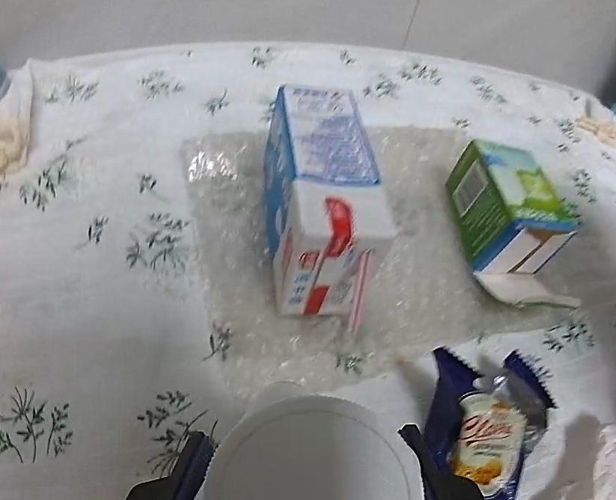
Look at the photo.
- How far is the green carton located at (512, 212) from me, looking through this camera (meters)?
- 0.242 m.
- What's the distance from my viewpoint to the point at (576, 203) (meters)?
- 0.360 m.
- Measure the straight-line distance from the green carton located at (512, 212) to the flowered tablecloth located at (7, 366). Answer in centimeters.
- 28.2 cm.
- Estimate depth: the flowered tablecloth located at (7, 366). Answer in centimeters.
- 19.3 cm.
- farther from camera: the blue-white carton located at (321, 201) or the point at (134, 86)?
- The point at (134, 86).
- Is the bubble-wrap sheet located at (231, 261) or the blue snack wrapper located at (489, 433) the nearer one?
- The blue snack wrapper.
